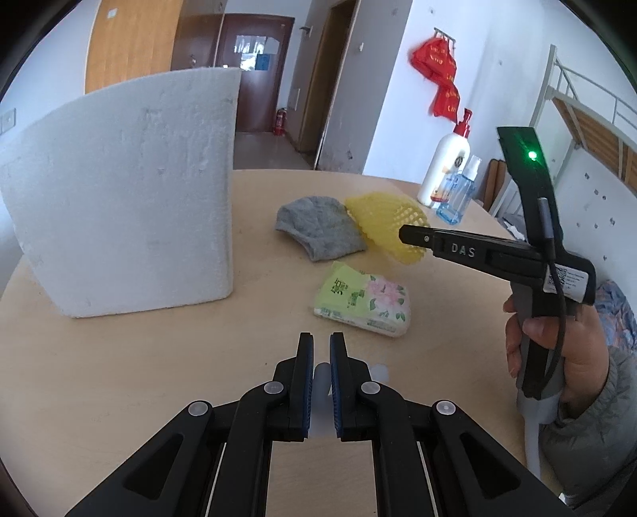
<question>The spot at (374, 331) vs the spot at (470, 310): is the first one nearer the camera? Answer in JSON.</question>
<answer>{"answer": true}</answer>
<question>Which of the spot at (311, 315) or the spot at (157, 247) is the shorter distance from the camera? Answer in JSON.</question>
<answer>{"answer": "spot at (157, 247)"}</answer>
<question>How long would a straight line from the spot at (151, 152) to the spot at (251, 442) be, in cm? Round it. Answer in JSON.</question>
<answer>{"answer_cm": 12}</answer>
<question>How far does the camera sit from the spot at (151, 152), in cm? Round it. Answer in JSON.</question>
<answer>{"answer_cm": 8}</answer>
<question>From where the camera stands, is the spot at (502, 302) or the spot at (251, 442) closer? Answer in JSON.</question>
<answer>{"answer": "spot at (251, 442)"}</answer>
<question>Roughly how far is the spot at (157, 247) from the spot at (502, 302) in the actual scene, in cm? Round it. Answer in JSON.</question>
<answer>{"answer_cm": 36}</answer>
